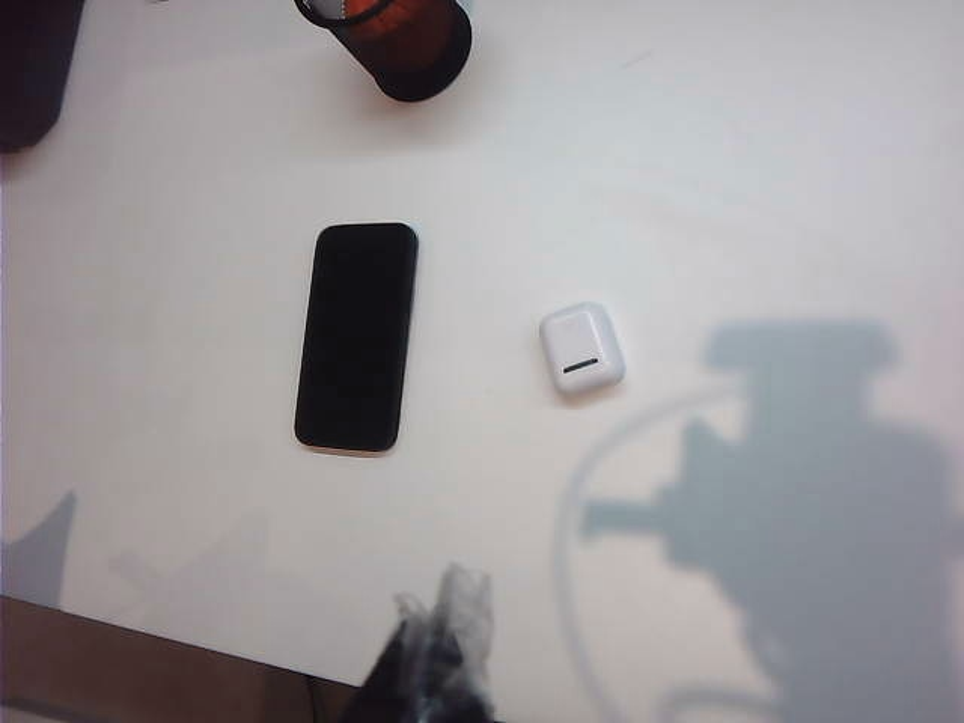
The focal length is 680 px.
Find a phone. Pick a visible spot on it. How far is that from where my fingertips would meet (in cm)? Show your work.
Where the fingertips would meet: at (426, 626), depth ≈ 9.6 cm
Phone: at (363, 277), depth ≈ 49.3 cm
Forward = object depth - fingertip depth = 49.3 - 9.6 = 39.7 cm
Right of the fingertips ≈ -8.2 cm
Down from the fingertips ≈ -9.6 cm
Distance = sqrt(forward^2 + right^2 + down^2) = sqrt(39.7^2 + (-8.2)^2 + (-9.6)^2) = 41.7 cm
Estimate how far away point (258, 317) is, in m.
0.537
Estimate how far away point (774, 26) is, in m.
0.423
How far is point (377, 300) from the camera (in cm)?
48.6
